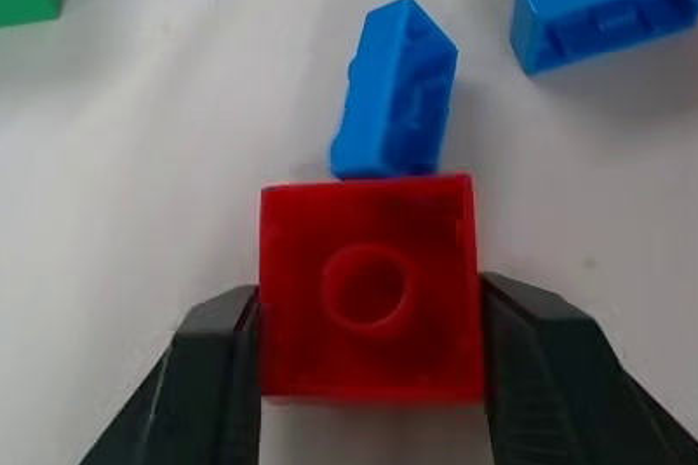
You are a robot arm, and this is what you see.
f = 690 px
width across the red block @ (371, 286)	3.0 cm
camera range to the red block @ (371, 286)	9.4 cm
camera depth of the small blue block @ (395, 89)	11.0 cm
